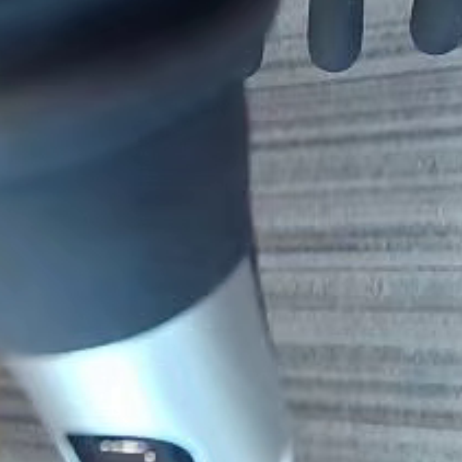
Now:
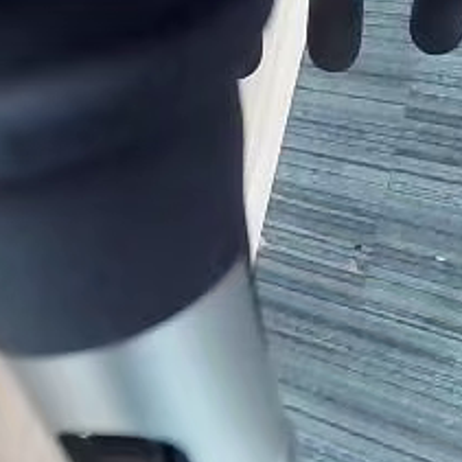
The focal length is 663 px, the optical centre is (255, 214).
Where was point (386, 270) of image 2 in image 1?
hidden
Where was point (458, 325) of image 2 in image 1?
hidden
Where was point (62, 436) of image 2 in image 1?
on the gripper
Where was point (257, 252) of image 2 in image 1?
out of view
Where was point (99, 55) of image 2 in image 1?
on the gripper
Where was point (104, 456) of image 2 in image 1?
on the gripper
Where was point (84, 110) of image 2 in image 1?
on the gripper
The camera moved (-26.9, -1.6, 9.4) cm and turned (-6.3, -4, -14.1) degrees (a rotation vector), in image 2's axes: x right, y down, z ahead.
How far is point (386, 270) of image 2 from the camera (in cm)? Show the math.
Same point in image 1: hidden, so can't triangulate
Depth by eye ≈ 62.9 cm
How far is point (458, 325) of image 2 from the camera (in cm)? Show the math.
Same point in image 1: hidden, so can't triangulate
Depth by eye ≈ 60.0 cm
